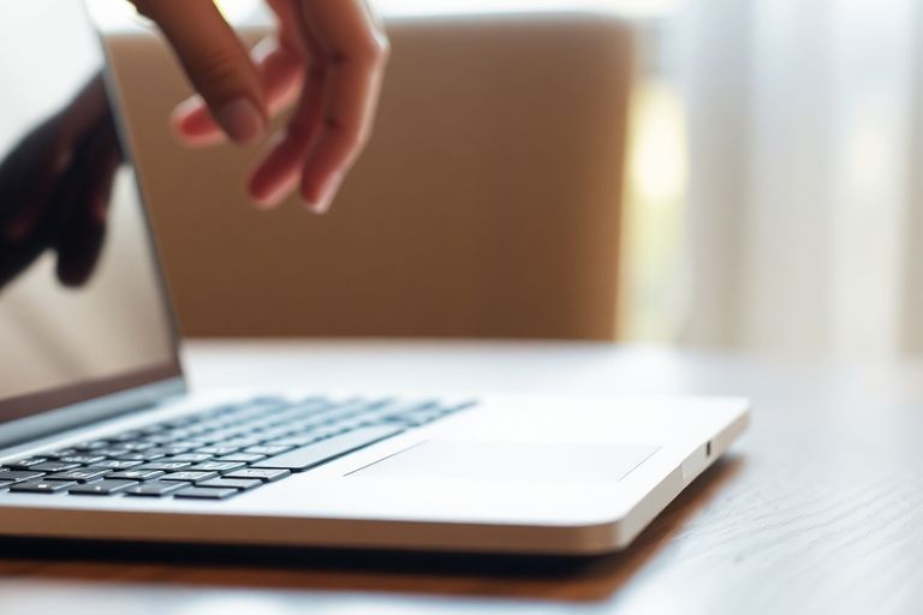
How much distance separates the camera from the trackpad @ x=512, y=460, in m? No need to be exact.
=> 0.65 m.
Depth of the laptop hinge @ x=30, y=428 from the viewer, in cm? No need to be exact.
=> 73 cm.
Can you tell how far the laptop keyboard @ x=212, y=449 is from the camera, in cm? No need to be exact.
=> 67 cm.
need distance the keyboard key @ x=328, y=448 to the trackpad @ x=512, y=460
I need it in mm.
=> 58 mm.
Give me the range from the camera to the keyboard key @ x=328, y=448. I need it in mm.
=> 661 mm.
